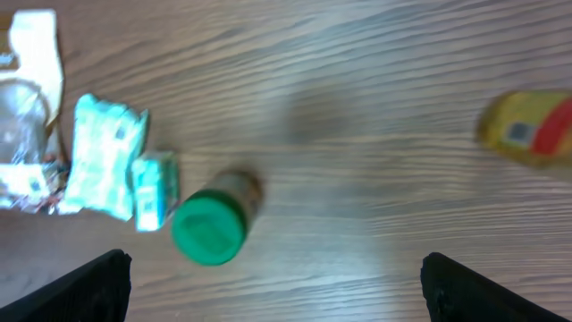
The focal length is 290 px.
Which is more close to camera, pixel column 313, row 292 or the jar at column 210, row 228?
jar at column 210, row 228

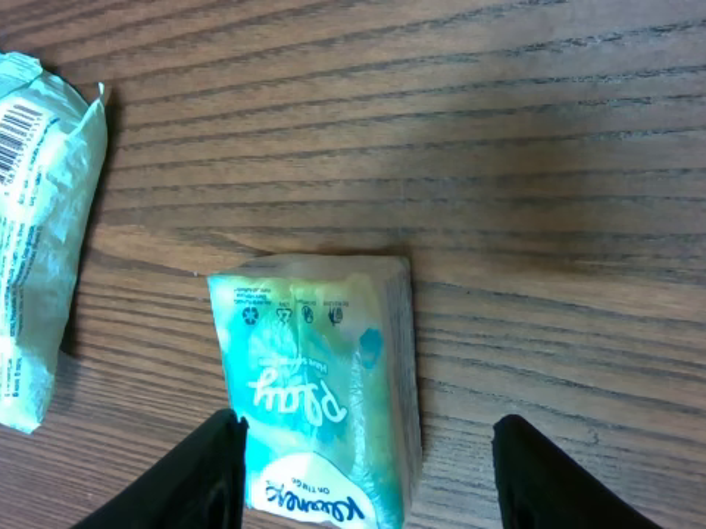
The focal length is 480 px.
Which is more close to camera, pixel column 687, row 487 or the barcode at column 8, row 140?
pixel column 687, row 487

